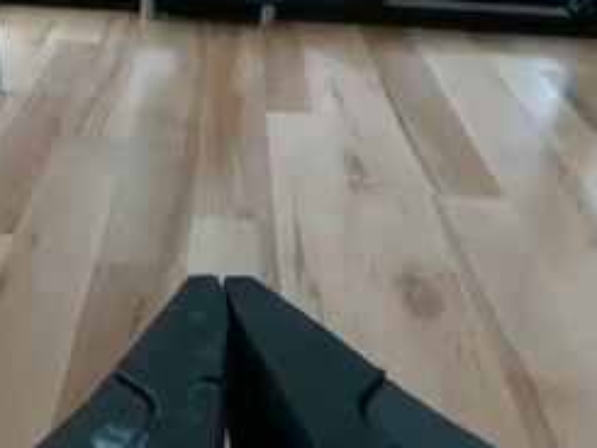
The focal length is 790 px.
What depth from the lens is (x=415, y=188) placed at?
0.477 m

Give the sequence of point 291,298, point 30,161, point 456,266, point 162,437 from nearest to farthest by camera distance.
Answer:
point 162,437
point 291,298
point 456,266
point 30,161

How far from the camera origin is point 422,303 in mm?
379

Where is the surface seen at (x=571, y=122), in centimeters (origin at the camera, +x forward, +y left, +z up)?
(58.5, -18.5, 7.1)

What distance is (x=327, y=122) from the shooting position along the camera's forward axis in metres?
0.544

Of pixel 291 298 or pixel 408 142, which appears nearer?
pixel 291 298

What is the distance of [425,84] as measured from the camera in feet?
2.056

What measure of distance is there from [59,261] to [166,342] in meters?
0.302

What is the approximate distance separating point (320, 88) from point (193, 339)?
1.715 feet

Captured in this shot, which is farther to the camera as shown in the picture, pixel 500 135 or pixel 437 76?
pixel 437 76

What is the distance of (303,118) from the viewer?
1.798 ft

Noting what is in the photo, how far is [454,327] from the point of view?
36.8 cm

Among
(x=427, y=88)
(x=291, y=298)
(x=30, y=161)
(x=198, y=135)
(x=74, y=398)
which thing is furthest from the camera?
(x=427, y=88)

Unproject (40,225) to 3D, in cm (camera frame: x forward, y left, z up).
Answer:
(39.4, 13.4, -0.1)

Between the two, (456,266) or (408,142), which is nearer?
(456,266)

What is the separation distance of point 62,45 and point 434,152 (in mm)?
314

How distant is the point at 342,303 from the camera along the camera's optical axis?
1.217 ft

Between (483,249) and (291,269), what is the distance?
0.339 feet

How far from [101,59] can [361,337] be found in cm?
35.6

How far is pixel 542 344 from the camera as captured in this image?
0.366 meters

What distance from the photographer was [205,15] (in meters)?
0.720

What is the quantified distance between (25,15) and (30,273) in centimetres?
40.3

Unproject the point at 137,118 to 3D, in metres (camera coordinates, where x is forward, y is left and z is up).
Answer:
(0.520, 0.108, 0.071)
